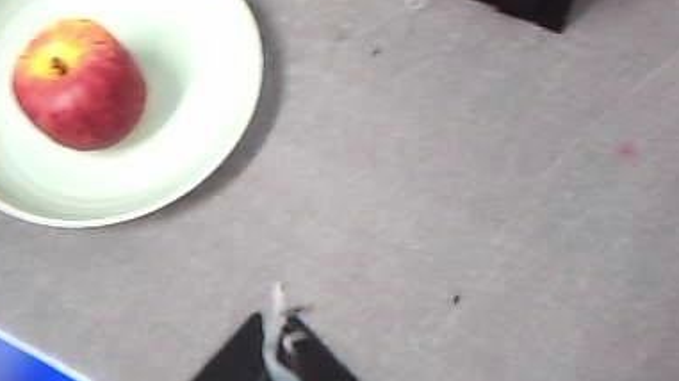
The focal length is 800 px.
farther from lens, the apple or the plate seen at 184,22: The plate.
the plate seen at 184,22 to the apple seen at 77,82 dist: 10.8 centimetres.
